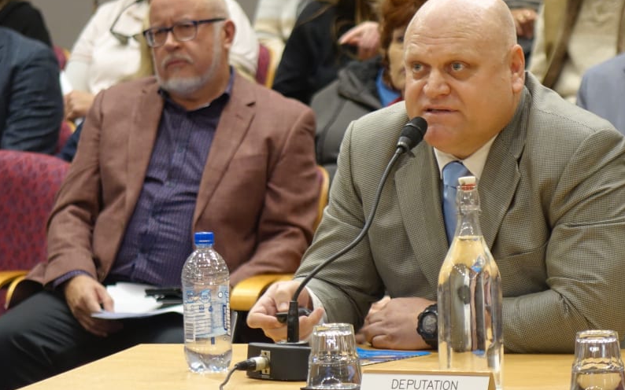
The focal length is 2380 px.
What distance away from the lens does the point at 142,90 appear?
23.8 ft

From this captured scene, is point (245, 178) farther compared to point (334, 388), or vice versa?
point (245, 178)

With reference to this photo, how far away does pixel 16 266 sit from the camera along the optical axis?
7.10m

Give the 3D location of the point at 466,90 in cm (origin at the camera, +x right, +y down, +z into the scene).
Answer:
(28, -19, 438)

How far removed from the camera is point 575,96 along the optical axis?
8.56 meters

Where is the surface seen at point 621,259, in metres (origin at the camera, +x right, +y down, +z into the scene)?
(0.55, 0.11, 4.25)

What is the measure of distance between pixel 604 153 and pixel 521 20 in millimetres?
4780

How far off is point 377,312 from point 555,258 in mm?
361

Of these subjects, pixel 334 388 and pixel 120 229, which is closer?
pixel 334 388

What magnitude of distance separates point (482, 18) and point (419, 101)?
7.8 inches

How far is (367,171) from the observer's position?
485 centimetres

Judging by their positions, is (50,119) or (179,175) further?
(50,119)

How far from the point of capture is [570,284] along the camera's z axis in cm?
425

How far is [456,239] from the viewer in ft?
11.7

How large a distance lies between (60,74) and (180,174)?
109 inches

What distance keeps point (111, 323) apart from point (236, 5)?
3.59 meters

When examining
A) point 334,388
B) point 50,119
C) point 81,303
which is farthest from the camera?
point 50,119

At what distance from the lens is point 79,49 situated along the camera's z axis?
10374mm

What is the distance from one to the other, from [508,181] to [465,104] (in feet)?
0.62

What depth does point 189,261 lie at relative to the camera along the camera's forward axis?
14.5ft

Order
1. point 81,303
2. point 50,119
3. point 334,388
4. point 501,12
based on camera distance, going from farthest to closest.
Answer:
point 50,119, point 81,303, point 501,12, point 334,388

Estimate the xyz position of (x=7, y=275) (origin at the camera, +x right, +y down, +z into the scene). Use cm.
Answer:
(-85, 23, 665)

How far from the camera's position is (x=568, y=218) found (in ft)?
14.3
